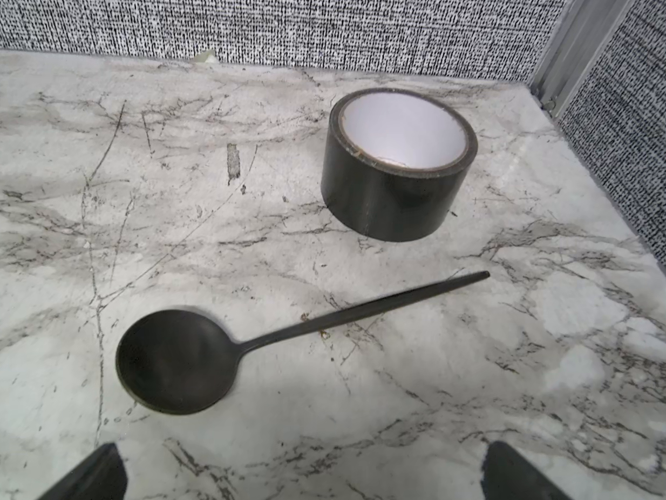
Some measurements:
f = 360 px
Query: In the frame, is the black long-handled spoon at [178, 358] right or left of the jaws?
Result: Left.
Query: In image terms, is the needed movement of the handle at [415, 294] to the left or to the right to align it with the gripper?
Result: Left.
